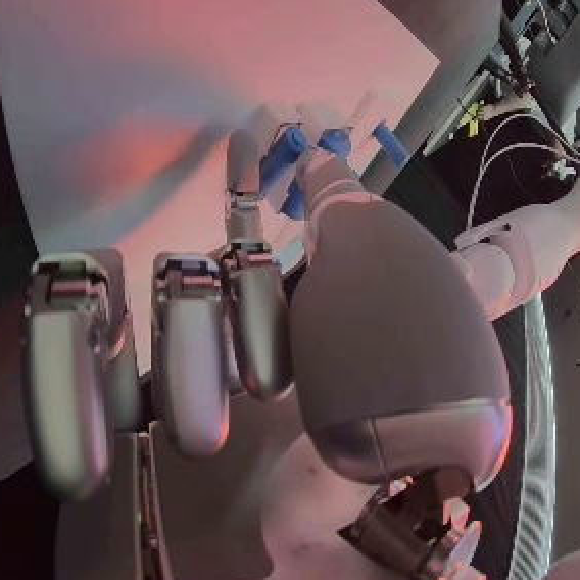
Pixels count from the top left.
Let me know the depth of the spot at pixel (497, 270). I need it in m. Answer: 0.302 meters or so.
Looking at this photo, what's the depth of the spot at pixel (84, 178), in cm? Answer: It's about 8.1 centimeters away.
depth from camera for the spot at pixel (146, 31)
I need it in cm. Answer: Its depth is about 5.8 centimeters.
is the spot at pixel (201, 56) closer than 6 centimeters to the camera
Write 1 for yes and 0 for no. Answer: 0
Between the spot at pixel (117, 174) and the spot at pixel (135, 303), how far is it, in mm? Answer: Looks like 108 millimeters.
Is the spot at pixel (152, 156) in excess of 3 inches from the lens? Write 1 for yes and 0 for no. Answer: 1
